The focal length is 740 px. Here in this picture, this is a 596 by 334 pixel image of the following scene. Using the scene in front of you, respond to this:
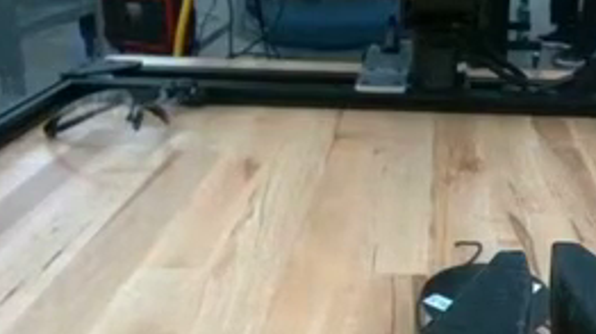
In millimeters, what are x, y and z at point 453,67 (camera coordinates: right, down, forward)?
(162, -104, 754)

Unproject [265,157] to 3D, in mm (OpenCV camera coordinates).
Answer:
(-24, -8, 655)

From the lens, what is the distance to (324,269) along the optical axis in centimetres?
48.6

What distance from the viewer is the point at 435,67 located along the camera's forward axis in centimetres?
75.5

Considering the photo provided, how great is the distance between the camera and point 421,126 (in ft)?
2.34

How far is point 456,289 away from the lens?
1.281 ft

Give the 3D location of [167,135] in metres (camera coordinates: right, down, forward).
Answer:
(-0.113, -0.029, 0.715)

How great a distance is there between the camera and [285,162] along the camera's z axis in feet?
2.11

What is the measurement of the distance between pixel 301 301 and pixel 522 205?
19.8cm

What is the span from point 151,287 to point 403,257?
6.16 inches

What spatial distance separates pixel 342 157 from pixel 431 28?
0.18m

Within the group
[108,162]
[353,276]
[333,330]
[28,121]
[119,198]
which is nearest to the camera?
[333,330]

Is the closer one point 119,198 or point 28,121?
point 119,198

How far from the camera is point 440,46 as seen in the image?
29.23 inches

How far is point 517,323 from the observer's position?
0.244 ft

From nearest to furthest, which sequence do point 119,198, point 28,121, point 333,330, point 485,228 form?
point 333,330
point 485,228
point 119,198
point 28,121

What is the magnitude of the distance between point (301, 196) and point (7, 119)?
289mm

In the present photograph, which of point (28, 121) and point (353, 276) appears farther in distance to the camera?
point (28, 121)

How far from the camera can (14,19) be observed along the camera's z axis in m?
2.99

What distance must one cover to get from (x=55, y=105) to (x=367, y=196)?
35.1 cm

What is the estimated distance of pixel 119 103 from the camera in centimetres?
76.4

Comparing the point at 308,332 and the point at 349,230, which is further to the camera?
the point at 349,230

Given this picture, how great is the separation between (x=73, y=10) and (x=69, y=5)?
32mm
